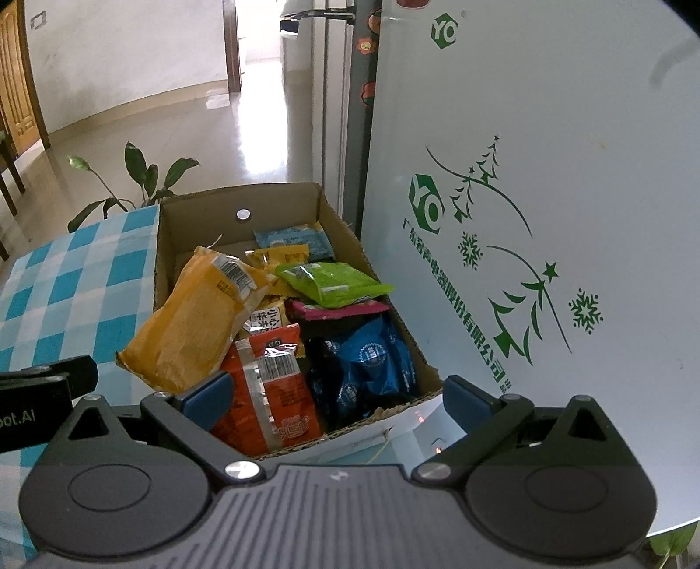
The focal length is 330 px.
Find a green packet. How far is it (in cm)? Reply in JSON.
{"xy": [336, 285], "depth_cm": 25.8}
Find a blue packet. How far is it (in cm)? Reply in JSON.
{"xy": [312, 236], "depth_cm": 37.3}
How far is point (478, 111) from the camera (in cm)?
19.2
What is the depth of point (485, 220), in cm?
22.1
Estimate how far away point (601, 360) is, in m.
0.135
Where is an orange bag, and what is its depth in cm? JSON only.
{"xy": [271, 416], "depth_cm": 21.1}
